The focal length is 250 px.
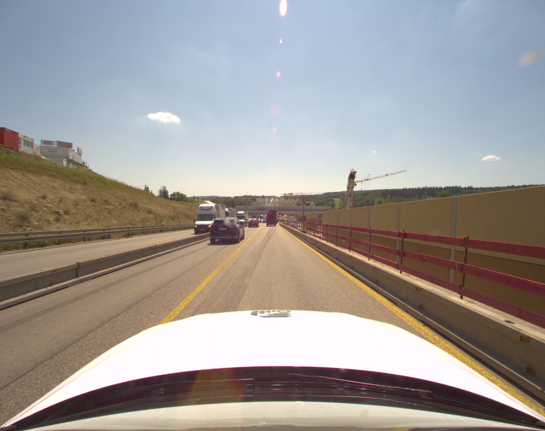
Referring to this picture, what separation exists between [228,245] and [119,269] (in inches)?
271

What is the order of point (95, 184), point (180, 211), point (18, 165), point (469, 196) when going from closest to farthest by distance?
point (469, 196) → point (18, 165) → point (95, 184) → point (180, 211)

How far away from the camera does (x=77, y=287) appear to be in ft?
17.7

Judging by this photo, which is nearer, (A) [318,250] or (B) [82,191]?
(A) [318,250]

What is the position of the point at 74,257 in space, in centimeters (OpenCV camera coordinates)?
(-815, 171, 988)

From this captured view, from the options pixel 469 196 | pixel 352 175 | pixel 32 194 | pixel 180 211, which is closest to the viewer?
pixel 469 196

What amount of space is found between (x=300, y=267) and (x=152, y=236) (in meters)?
19.4

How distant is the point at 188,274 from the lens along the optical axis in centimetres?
670

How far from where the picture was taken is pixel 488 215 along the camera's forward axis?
389 inches

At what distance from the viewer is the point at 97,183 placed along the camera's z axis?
35.8 m

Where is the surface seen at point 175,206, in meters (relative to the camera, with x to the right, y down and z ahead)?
(-23.17, -2.00, 57.97)

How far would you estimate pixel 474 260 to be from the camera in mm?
10513

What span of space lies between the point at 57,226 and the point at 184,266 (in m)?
19.0

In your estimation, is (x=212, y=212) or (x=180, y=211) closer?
(x=212, y=212)

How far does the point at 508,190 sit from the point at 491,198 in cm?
73

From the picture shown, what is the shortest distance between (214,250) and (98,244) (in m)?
9.05

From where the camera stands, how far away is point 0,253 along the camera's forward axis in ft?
36.4

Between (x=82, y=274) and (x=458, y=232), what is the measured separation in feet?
46.9

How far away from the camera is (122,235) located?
2168 cm

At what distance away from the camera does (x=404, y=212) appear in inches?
632

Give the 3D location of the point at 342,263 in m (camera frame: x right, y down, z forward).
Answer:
(2.10, 1.45, 7.52)

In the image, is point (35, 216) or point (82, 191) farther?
point (82, 191)

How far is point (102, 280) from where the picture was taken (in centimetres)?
607
